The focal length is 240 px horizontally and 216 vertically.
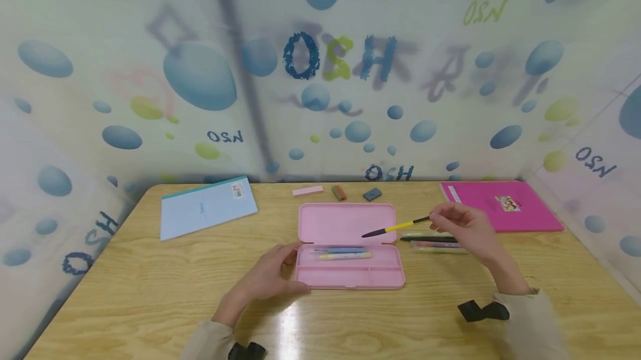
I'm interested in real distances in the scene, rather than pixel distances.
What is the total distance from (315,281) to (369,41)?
48.3 centimetres

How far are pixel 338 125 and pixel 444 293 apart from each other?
423mm

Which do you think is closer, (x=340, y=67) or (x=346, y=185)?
(x=340, y=67)

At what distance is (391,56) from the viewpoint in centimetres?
42.2

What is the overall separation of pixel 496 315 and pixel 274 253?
338 mm

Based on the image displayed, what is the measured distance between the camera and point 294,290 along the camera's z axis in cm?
39.9

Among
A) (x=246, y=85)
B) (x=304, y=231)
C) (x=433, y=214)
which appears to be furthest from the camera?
(x=304, y=231)

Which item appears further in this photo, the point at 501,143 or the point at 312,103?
the point at 501,143

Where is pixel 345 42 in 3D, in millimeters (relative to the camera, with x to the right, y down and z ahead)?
(35, -272, 423)

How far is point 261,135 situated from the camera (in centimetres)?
52.7

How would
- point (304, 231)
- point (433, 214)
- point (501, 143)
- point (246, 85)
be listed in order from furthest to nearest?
point (501, 143), point (304, 231), point (246, 85), point (433, 214)

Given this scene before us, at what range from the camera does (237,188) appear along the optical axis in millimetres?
607

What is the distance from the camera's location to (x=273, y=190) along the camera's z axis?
0.608 meters

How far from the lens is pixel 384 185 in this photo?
0.637 meters

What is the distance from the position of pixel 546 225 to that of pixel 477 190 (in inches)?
5.99

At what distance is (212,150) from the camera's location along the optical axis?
0.568 metres

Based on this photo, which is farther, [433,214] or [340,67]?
[340,67]

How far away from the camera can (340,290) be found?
0.424 metres

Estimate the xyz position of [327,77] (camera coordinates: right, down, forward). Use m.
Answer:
(0.005, -0.222, 0.467)

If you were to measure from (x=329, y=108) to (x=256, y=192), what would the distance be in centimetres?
29.3

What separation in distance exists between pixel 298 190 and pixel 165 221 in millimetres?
310

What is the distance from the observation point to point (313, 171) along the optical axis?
62.6cm

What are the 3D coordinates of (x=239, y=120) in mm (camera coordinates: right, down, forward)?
(-180, -138, 497)
